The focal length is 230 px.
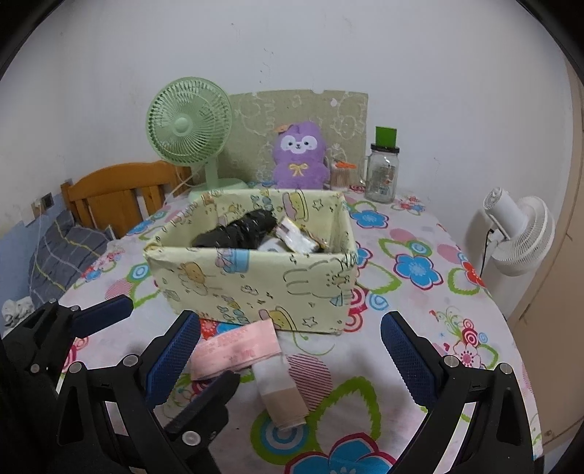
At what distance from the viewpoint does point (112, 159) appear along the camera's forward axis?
66.2 centimetres

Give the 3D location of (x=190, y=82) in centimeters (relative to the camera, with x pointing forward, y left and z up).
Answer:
(34.3, 21.1, 35.5)

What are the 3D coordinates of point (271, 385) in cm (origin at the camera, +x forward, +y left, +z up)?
(15.9, 1.5, -11.0)

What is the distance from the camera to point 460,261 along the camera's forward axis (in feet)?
1.010

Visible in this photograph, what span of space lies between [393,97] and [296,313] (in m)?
0.629

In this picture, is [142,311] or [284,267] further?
[142,311]

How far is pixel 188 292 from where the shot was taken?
20.4 centimetres

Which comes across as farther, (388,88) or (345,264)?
(388,88)

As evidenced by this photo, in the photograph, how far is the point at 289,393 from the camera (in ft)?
0.508

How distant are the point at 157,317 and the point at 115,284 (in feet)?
0.426

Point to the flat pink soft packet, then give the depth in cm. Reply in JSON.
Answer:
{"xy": [235, 349], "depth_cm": 17.9}

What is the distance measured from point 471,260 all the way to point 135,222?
1420mm

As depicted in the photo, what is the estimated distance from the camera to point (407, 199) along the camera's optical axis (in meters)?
0.540

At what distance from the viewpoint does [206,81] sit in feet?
1.140

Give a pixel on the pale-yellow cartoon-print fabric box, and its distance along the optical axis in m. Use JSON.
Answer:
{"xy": [256, 288], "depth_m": 0.185}

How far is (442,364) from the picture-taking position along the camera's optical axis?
0.200ft

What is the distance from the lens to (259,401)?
15.8 cm

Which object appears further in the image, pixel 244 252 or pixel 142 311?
pixel 142 311

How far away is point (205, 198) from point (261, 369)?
0.758ft
